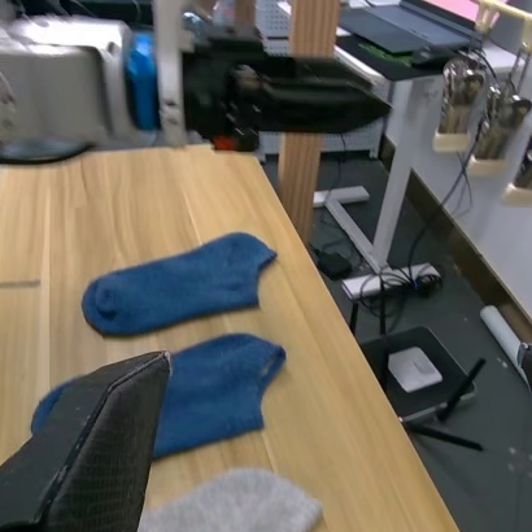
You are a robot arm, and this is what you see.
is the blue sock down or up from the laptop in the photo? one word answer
down
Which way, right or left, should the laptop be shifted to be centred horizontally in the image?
left
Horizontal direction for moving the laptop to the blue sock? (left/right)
left
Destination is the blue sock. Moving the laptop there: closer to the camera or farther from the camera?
closer
